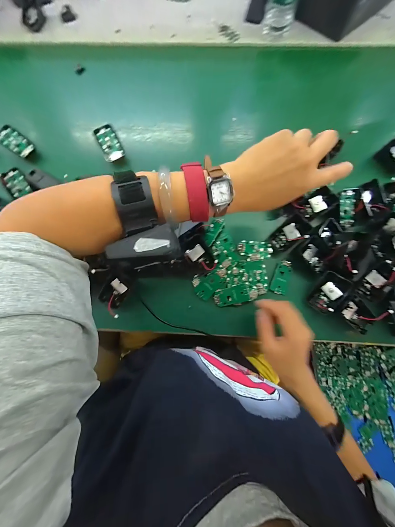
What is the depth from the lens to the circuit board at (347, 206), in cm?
36.3
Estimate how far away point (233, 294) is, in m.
0.347
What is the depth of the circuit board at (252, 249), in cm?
37.8
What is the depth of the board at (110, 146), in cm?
41.1
